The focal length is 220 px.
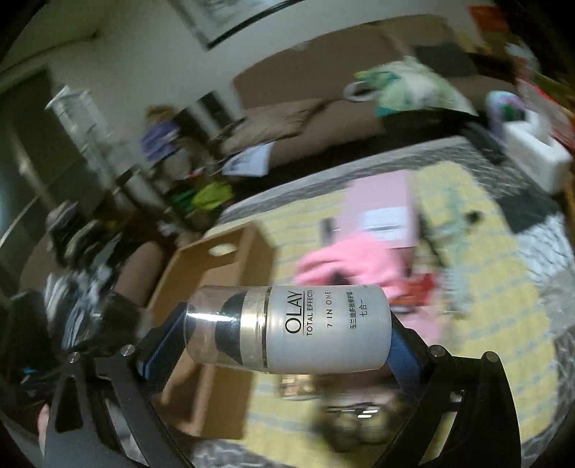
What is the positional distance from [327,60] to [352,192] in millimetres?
1363

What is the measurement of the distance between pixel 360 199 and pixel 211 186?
1.233 meters

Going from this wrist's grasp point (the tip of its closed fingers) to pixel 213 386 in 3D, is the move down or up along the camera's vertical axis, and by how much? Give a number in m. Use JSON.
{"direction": "down", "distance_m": 0.133}

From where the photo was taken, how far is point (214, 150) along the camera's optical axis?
47.60 inches

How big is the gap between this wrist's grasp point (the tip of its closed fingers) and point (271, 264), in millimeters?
291

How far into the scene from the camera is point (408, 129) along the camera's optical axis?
0.798m

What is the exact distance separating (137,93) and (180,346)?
240.5 centimetres

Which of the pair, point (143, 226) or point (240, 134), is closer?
point (143, 226)

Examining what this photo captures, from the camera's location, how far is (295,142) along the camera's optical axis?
1.017 metres

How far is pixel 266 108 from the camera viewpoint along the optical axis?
51.11 inches

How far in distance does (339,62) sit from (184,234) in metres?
1.543

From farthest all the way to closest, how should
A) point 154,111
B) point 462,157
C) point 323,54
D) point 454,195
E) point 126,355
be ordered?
1. point 154,111
2. point 323,54
3. point 462,157
4. point 454,195
5. point 126,355

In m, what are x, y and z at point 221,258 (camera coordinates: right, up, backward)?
(-0.141, -0.044, -0.501)

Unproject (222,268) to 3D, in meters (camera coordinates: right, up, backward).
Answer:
(-0.142, -0.069, -0.515)

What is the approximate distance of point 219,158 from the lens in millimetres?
1231

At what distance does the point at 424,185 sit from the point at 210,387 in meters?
0.504

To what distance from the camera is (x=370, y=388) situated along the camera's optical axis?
8.01 inches

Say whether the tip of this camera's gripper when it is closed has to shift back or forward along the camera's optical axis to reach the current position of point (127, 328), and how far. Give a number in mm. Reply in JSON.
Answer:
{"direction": "forward", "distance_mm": 47}

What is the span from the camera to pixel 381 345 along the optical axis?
0.081 m

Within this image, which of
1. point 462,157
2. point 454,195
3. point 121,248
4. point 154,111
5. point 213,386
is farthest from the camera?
point 154,111

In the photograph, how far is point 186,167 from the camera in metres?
1.582

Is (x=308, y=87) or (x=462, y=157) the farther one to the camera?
(x=308, y=87)

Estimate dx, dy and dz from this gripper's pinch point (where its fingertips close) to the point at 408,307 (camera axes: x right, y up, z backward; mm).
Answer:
(151, -45, -97)

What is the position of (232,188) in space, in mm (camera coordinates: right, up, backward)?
(-311, 316, -1346)

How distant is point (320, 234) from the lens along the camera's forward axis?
17.32 inches

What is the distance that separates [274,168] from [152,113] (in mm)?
1407
